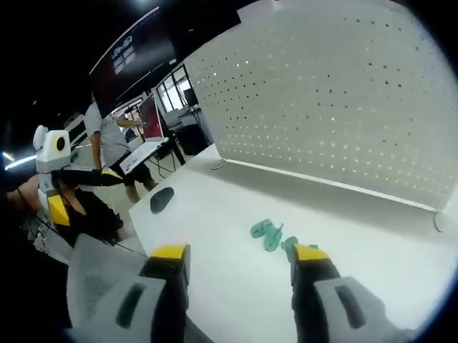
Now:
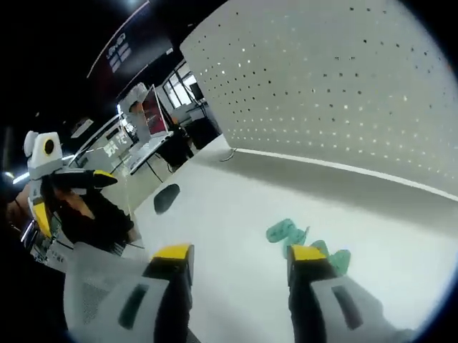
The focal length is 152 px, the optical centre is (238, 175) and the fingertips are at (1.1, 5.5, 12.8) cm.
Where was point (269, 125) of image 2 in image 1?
[257, 141]
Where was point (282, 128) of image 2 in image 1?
[267, 145]
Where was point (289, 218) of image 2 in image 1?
[268, 219]
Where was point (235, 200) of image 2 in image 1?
[225, 204]
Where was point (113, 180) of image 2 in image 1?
[119, 180]
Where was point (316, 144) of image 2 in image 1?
[296, 159]
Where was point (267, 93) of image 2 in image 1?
[259, 108]
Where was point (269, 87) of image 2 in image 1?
[262, 102]
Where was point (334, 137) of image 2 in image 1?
[315, 155]
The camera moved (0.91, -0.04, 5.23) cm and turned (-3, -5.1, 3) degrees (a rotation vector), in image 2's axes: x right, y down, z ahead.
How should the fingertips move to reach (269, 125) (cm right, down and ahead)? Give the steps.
Match in image 1: (257, 141)
Lens distortion: small
With the camera's turn undone = (257, 141) rotated by (3, 5.1, -3) degrees = (269, 131)
Parallax in y = 131 - 125 = 6 px, too small to triangulate
Estimated depth ≈ 30.6 cm
Right of the camera ≈ 6.6 cm
Down from the camera ≈ -10.6 cm
From the fingertips = (right, down, depth) - fingertips = (6.6, -10.6, 30.6) - (1.1, 5.5, 12.8) = (5.5, -16.1, 17.8) cm
Is that point where the fingertips would close? no
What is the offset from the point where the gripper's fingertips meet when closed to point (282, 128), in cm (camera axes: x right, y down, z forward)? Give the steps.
Match in image 1: (267, 145)
Lens distortion: small
With the camera's turn undone = (267, 145) rotated by (3, 5.1, -3) degrees = (280, 134)
Parallax in y = 134 - 128 = 6 px, too small to triangulate
Estimated depth ≈ 29.0 cm
Right of the camera ≈ 9.0 cm
Down from the camera ≈ -9.5 cm
From the fingertips = (right, down, depth) - fingertips = (9.0, -9.5, 29.0) - (1.1, 5.5, 12.8) = (7.9, -15.0, 16.2) cm
Is that point where the fingertips would close? no
